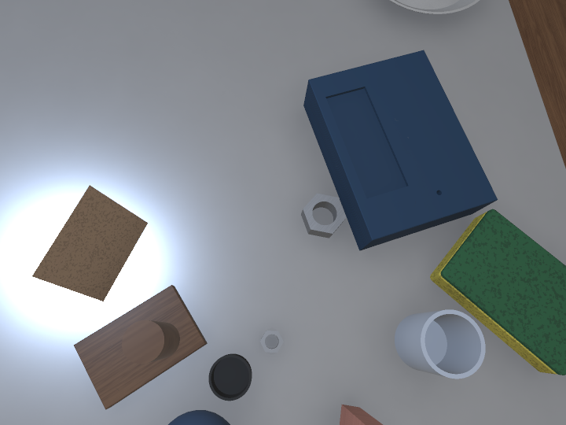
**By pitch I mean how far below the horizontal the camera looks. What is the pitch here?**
73 degrees

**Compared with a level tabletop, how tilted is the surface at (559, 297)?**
0 degrees

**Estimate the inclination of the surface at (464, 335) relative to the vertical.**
0 degrees

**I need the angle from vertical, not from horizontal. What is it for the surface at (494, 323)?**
1 degree

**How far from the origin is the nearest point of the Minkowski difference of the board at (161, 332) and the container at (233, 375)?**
1.5 centimeters

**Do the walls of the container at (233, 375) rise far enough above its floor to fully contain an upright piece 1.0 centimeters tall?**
yes

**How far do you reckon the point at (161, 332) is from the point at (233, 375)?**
7.9 centimeters

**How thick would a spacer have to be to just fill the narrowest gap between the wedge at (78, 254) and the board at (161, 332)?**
2.0 centimeters

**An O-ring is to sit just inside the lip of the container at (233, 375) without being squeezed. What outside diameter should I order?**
2.8 centimeters

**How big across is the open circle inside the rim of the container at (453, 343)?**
3.9 centimeters

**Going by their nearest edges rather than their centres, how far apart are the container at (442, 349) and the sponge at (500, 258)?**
2.3 centimeters

